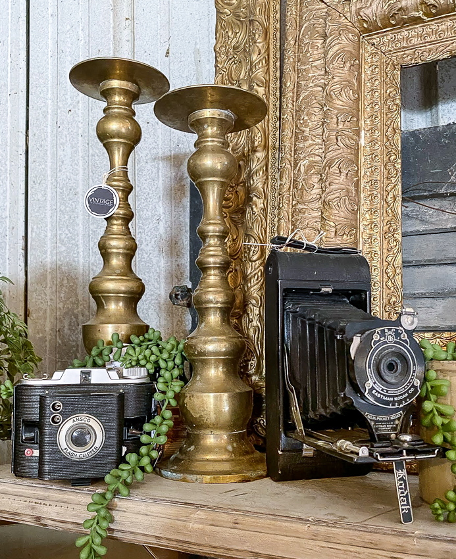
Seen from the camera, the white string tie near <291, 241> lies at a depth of 34.3 inches.
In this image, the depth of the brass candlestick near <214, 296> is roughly 34.7 inches.
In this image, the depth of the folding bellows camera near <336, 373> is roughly 29.8 inches.
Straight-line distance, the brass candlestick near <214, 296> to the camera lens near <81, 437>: 7.0 inches.
